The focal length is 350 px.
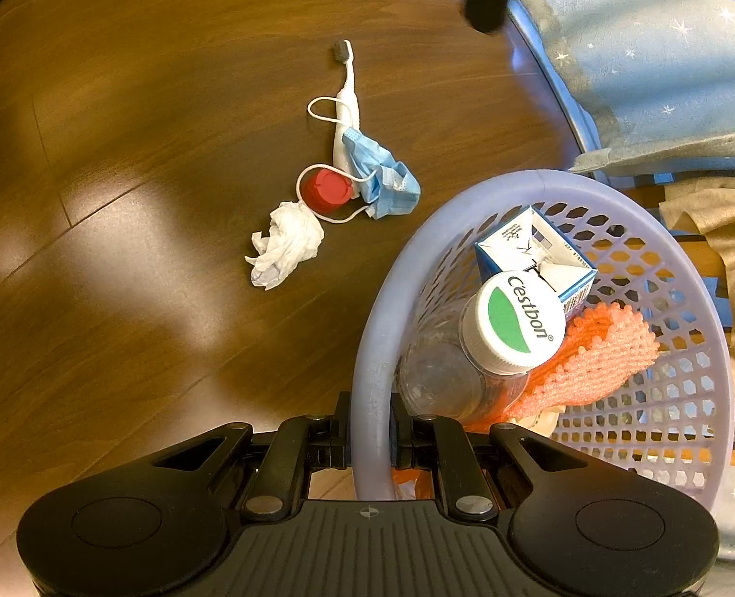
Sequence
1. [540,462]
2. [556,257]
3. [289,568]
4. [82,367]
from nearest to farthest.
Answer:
1. [289,568]
2. [540,462]
3. [556,257]
4. [82,367]

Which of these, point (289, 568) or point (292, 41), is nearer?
point (289, 568)

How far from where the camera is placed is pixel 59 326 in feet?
0.58

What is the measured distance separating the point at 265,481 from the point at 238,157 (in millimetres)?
261

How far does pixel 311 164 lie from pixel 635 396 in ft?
1.01

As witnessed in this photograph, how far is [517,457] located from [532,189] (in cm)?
12.6

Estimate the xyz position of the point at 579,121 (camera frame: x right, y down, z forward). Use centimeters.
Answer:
(46.4, -38.8, 59.3)

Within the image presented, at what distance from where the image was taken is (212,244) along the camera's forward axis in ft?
0.80

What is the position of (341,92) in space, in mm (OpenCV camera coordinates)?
(-22, -198, 295)

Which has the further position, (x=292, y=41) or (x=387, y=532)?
(x=292, y=41)

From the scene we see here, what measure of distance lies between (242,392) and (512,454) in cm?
22.5

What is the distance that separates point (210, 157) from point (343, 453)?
24.6 centimetres

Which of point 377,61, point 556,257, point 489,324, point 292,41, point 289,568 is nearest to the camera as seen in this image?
point 289,568

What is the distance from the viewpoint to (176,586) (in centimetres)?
2.9

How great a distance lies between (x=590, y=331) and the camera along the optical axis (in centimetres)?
14.5

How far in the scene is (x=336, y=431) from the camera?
98 mm

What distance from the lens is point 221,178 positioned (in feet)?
0.81

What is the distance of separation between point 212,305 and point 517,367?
21.7 centimetres

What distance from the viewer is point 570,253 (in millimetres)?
133

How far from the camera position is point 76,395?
0.18 metres

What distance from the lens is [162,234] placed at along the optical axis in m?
0.22

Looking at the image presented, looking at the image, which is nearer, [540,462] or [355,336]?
[540,462]

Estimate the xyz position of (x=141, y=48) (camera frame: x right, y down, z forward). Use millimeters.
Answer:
(-196, -227, 205)
